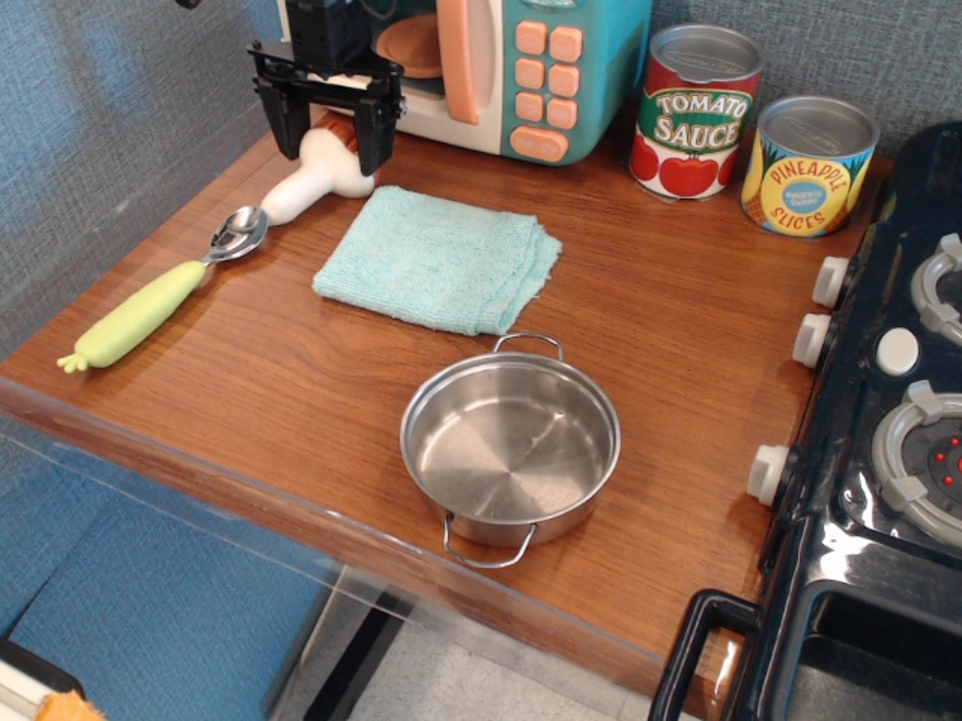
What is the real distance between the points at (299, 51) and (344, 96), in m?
0.036
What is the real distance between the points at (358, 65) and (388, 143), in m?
0.056
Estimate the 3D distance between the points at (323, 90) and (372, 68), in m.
0.040
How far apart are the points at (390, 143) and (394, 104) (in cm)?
3.9
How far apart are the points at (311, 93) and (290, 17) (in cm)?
4.8
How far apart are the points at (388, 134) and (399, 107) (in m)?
0.033
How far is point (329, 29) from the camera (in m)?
0.516
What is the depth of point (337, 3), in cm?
51.5
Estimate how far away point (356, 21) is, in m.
0.539
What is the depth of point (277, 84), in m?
0.556
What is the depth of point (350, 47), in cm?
54.0
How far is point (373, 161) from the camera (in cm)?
55.6
